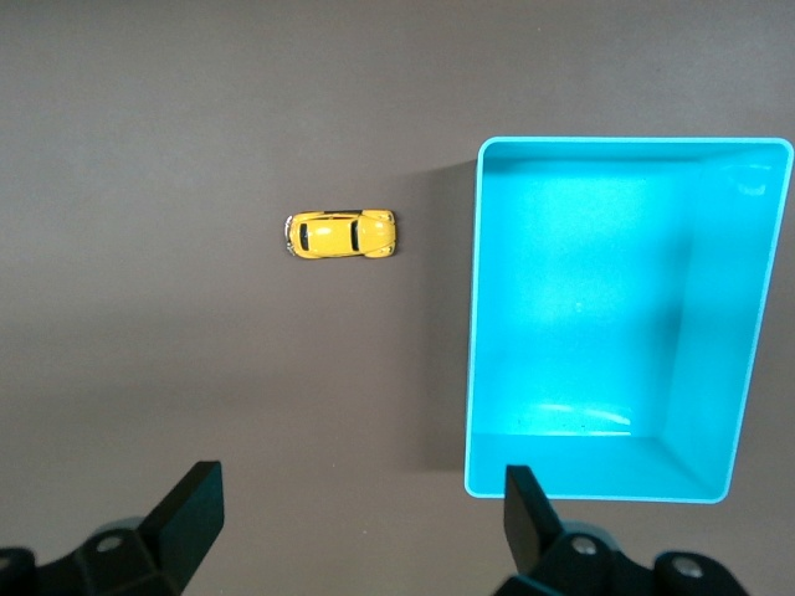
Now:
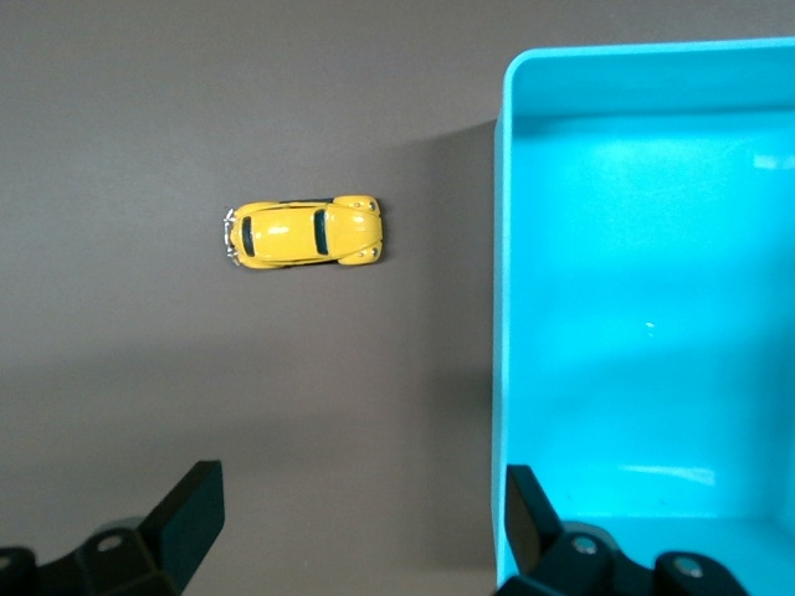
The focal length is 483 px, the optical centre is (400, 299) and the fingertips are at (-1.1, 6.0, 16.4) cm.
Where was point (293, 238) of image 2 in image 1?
[336, 239]
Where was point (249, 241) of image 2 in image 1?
[305, 240]
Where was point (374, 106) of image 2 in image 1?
[392, 146]
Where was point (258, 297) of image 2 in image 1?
[307, 277]
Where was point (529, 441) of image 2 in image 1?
[491, 384]
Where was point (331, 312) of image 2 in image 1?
[358, 289]
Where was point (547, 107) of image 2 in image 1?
[512, 154]
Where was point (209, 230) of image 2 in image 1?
[272, 229]
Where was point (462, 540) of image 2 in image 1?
[443, 451]
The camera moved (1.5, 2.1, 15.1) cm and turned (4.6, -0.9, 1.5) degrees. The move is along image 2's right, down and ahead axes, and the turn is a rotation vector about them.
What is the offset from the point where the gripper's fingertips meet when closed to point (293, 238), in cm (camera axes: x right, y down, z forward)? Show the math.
In image 1: (336, 239)
Lens distortion: small
Corrected for the turn = (336, 239) rotated by (-4.6, 0.9, -1.5) degrees = (343, 280)
Shift in x = 343 - 293 = 50 px
Pixels from centre = 343 - 400 = -57 px
Depth = (focal length · move right - pixels from centre · move ahead) / shift = (483 · 1.5 - (-57) · 15.1) / 50 = (724.5 - (-860.7)) / 50 = 1585.2 / 50 = 31.7 cm
Right of the camera = (x - centre x) · depth / focal length = (293 - 400) · 31.7 / 483 = -7.0 cm
Down from the camera = (y - centre y) · depth / focal length = (238 - 299) · 31.7 / 483 = -4.0 cm
Offset = (right, down, depth) - fingertips = (-7.0, -4.0, 31.7) - (-1.1, 6.0, 16.4) = (-5.9, -10.0, 15.3) cm
Between the fingers? no
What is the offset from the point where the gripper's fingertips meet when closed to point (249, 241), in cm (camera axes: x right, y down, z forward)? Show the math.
In image 1: (305, 240)
Lens distortion: small
Corrected for the turn = (305, 240) rotated by (-4.6, 0.9, -1.5) degrees = (312, 282)
Shift in x = 312 - 249 = 63 px
Pixels from centre = 312 - 400 = -88 px
Depth = (focal length · move right - pixels from centre · move ahead) / shift = (483 · 1.5 - (-88) · 15.1) / 63 = (724.5 - (-1328.8)) / 63 = 2053.3 / 63 = 32.6 cm
Right of the camera ≈ -10.3 cm
Down from the camera ≈ -4.0 cm
Offset = (right, down, depth) - fingertips = (-10.3, -4.0, 32.6) - (-1.1, 6.0, 16.4) = (-9.2, -10.0, 16.2) cm
Between the fingers? no
